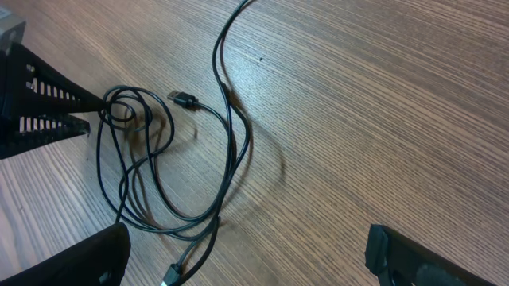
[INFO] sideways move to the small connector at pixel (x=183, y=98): 7.2 centimetres to the left
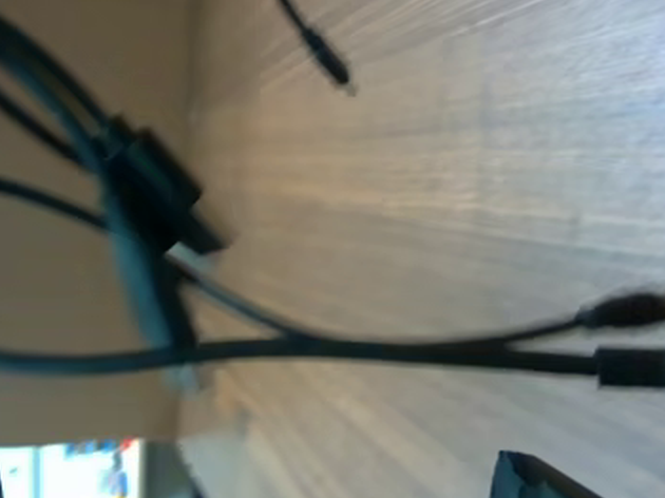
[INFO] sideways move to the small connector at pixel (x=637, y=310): 14.2 centimetres to the right
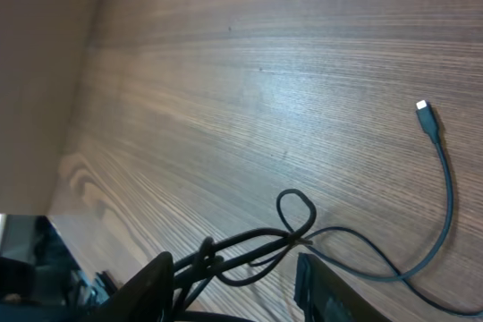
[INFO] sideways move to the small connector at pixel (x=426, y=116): 16.5 centimetres to the right
